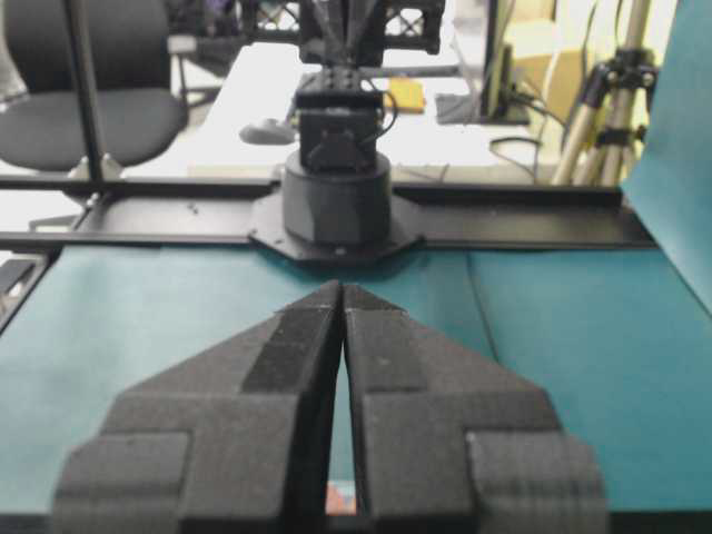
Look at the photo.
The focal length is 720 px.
greater camera distance (pixel (450,96), pixel (443,168)): pixel (450,96)
est. distance pixel (684,437) to pixel (680,374): 0.076 m
range offset pixel (145,190) behind pixel (383,178): 0.179 m
pixel (450,126)-pixel (680,374) closer to camera: pixel (680,374)
sensor-to-pixel (684,437) distance: 0.515 m
dist pixel (450,96) to pixel (443,168): 0.318 m
